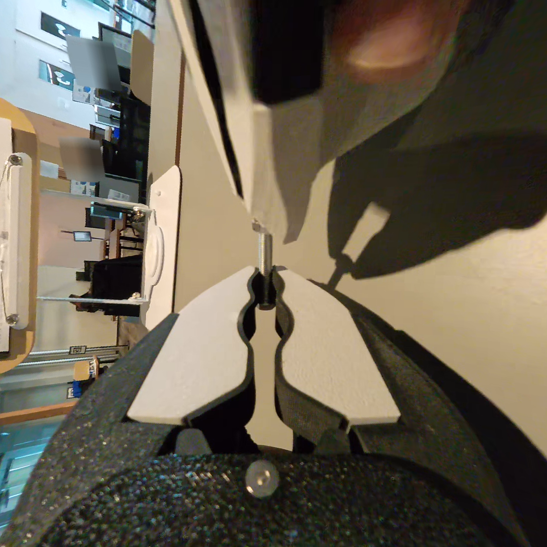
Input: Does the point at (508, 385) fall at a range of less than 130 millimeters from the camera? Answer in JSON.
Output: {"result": true}
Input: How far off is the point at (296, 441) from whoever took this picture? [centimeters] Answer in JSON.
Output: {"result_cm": 14.7}
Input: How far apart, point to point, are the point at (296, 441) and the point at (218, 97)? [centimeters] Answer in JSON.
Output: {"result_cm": 16.2}
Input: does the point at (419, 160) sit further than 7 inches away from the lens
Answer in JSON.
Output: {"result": false}
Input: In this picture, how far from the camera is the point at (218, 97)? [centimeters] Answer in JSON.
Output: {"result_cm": 8.4}
